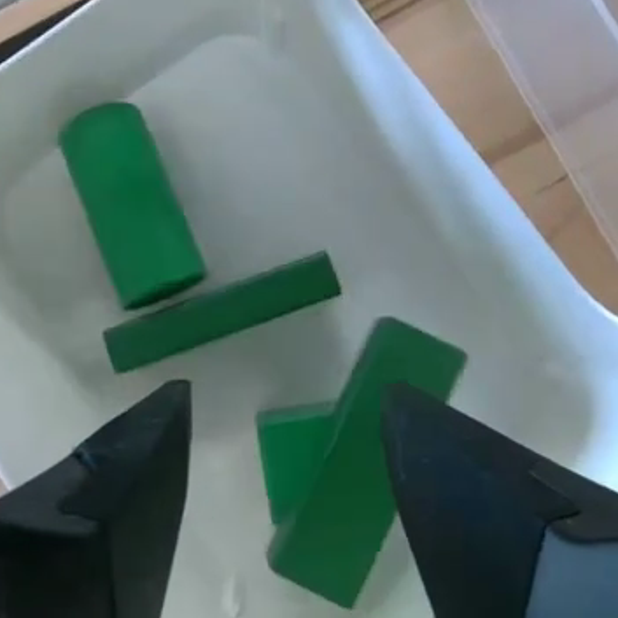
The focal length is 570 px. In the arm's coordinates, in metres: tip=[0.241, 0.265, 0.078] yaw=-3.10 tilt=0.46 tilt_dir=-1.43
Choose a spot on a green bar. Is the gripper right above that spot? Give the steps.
Green bar: at (363, 454)
Spot straight below the gripper: (287, 393)
Error right in the picture ≈ 0.018 m
Error up in the picture ≈ -0.014 m
Picture right, in the arm's axes = (cos(yaw), sin(yaw)) = (cos(-3.10), sin(-3.10)) = (-0.999, -0.042)
Picture up, in the arm's axes = (-sin(yaw), cos(yaw)) = (0.042, -0.999)
Move = error right × picture right + error up × picture up = 0.018 × (-0.999, -0.042) + (-0.014) × (0.042, -0.999) = (-0.019, 0.013) m
Goal = tip + move = (0.241, 0.265) + (-0.019, 0.013) = (0.222, 0.278) m
Distance to move = √((-0.019)² + 0.013²) = 0.023 m
Lined up (within 0.02 m)? 0.023 ≥ 0.02, so no
